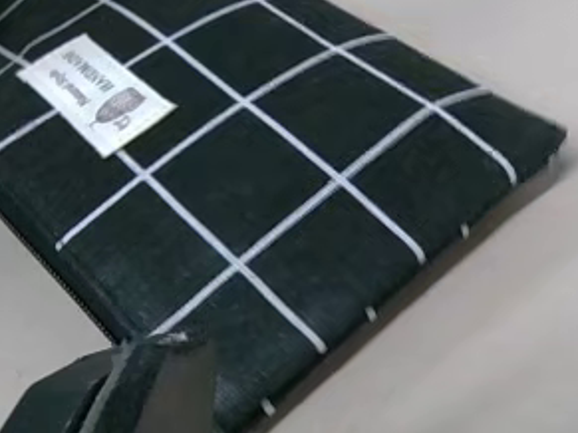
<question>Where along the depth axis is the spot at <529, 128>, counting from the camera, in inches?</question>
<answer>8.8 inches</answer>
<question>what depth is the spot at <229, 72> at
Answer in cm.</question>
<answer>25.3 centimeters</answer>
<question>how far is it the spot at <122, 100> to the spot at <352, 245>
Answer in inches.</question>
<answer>3.7 inches</answer>
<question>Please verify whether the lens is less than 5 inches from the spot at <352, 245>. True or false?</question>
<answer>false</answer>
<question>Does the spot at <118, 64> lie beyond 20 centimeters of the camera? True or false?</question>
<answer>true</answer>
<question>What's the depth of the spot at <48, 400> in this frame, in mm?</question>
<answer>73 millimeters</answer>
